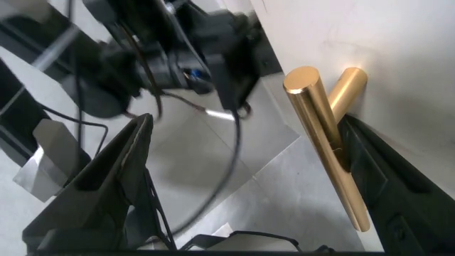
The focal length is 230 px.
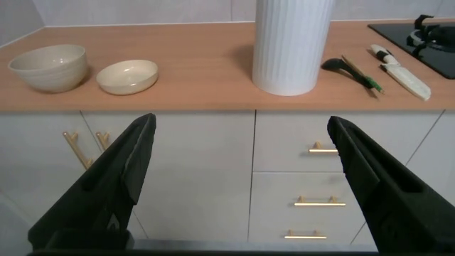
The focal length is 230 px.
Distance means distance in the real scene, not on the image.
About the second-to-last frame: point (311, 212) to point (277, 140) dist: 0.255m.
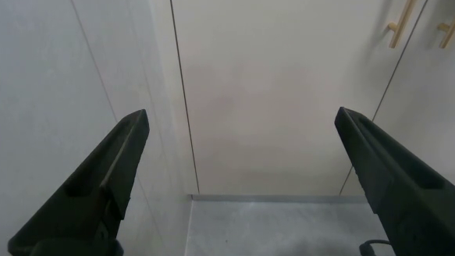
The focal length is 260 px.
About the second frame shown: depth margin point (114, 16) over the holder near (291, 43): 0.517m.
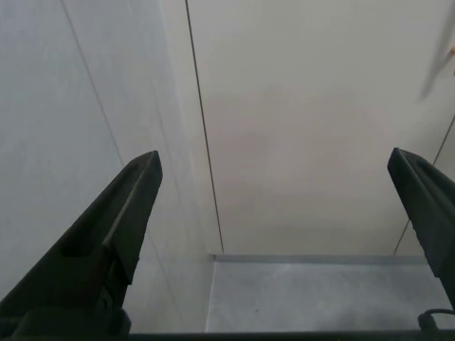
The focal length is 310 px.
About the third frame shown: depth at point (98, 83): 0.231m.
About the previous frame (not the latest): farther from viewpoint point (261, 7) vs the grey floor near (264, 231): The grey floor near (264, 231).
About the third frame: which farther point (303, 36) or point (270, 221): Point (270, 221).
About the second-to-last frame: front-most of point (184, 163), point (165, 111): Point (165, 111).
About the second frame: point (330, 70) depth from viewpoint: 0.563m.
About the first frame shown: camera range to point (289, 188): 0.812m.
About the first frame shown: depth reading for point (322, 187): 0.746m.
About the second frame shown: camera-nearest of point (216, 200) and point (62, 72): Point (62, 72).
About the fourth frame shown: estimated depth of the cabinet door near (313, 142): 0.510m.
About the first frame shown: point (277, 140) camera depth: 0.827m.
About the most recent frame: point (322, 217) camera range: 0.637m.
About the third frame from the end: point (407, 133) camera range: 0.524m.
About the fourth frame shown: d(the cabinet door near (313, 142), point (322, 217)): 0.202m.
